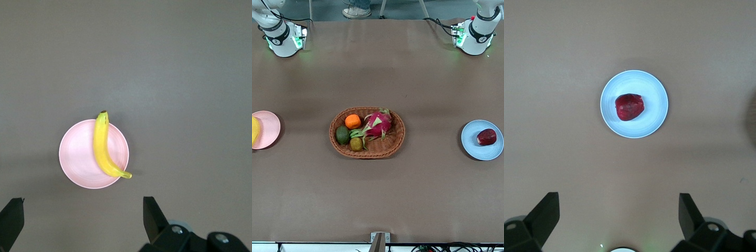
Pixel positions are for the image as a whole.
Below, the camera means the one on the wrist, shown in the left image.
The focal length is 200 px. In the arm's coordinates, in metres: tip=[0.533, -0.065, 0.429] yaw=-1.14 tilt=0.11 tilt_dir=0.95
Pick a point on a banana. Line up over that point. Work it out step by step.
Banana: pixel (106, 147)
Going straight down, the gripper lands at: (99, 145)
Offset right in the image ≈ 0.018 m
Offset up in the image ≈ -0.007 m
Image right, in the arm's axes = (cos(yaw), sin(yaw)) = (cos(-1.14), sin(-1.14)) = (0.418, -0.909)
Image up, in the arm's axes = (-sin(yaw), cos(yaw)) = (0.909, 0.418)
Move = offset right * image right + offset up * image up = 0.018 * (0.418, -0.909) + (-0.007) * (0.909, 0.418) = (0.001, -0.019) m
Target = tip + move = (0.533, -0.065) + (0.001, -0.019) = (0.534, -0.084) m
Distance to move = sqrt(0.001^2 + (-0.019)^2) = 0.019 m
Already lined up (within 0.02 m)? 0.019 < 0.02, so yes
